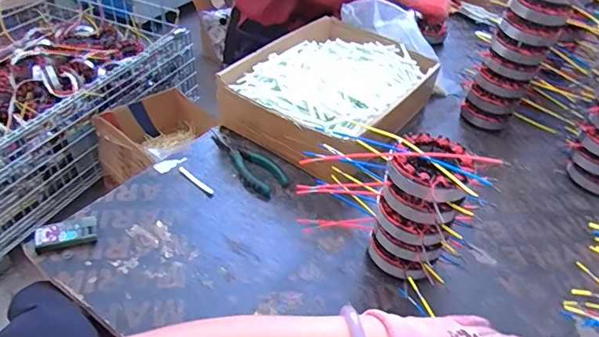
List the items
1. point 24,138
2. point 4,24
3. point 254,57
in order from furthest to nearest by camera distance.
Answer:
1. point 4,24
2. point 24,138
3. point 254,57

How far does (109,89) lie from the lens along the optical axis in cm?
121.9

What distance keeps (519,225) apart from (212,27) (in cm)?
88.5

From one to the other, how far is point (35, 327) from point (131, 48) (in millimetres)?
1159

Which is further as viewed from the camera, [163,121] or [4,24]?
[4,24]

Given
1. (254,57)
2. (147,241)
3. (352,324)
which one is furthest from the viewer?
(254,57)

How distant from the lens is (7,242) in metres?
1.094

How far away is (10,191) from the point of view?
105.7 centimetres

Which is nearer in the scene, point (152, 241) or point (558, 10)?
point (152, 241)

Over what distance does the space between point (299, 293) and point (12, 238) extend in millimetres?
887

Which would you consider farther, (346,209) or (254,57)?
(254,57)

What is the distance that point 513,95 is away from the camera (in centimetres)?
76.4

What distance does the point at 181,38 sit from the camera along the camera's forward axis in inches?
55.20

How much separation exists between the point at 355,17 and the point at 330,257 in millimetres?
497

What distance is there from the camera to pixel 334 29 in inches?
33.86

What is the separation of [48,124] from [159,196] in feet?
2.109

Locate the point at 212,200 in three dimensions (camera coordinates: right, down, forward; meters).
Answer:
(-0.118, 0.043, 0.625)

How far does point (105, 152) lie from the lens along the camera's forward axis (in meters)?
1.246

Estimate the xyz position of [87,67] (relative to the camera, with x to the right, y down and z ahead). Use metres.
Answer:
(-0.608, -0.290, 1.329)

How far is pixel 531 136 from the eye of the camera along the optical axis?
31.34 inches

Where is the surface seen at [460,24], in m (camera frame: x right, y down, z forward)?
(0.385, -0.345, 1.113)

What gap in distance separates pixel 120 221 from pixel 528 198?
57.8cm

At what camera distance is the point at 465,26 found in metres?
1.115
